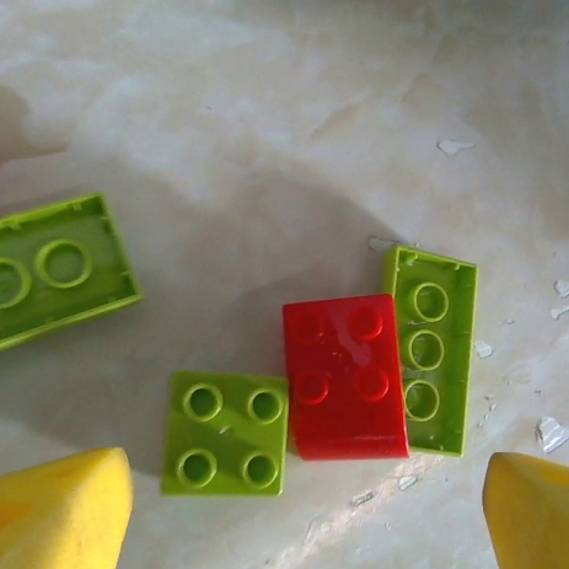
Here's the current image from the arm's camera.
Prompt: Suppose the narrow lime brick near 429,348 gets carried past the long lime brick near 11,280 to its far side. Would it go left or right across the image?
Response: left

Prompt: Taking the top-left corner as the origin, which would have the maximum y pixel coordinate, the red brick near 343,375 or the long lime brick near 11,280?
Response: the red brick

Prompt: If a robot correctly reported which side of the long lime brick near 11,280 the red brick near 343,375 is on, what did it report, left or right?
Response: right

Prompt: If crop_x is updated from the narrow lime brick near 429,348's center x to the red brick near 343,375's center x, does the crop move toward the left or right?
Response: left

